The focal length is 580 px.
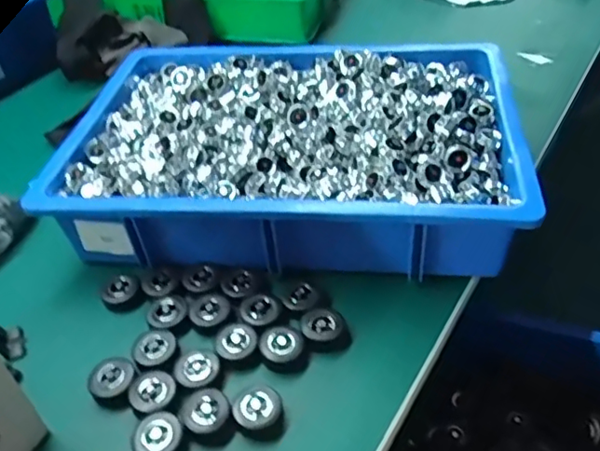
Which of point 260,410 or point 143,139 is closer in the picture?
point 260,410

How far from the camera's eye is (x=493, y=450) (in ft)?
2.14

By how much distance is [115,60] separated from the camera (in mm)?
848

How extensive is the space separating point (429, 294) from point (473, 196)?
0.10m

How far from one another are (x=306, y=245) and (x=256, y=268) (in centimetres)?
6.1

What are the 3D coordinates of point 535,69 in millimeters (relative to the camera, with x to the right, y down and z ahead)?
(323, -214, 796)

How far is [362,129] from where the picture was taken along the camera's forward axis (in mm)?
543

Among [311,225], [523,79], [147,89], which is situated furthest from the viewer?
[523,79]

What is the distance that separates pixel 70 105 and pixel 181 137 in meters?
0.32

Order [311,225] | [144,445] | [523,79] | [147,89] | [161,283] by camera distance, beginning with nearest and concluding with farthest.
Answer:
1. [144,445]
2. [311,225]
3. [161,283]
4. [147,89]
5. [523,79]

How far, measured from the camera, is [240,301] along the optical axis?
0.52 m

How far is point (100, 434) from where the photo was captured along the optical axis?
1.473ft

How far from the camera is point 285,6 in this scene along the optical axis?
2.759 ft

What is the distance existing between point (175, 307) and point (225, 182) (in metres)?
0.12

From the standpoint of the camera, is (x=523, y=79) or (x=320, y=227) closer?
(x=320, y=227)

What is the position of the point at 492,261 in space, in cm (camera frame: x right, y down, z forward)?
(16.4, 3.1, 49.4)

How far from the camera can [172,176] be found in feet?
1.76

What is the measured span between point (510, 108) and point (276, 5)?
1.406 feet

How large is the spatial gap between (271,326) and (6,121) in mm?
536

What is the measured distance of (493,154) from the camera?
0.54m

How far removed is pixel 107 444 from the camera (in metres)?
0.44

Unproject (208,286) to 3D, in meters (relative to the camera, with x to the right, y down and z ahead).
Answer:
(-0.084, 0.056, 0.531)
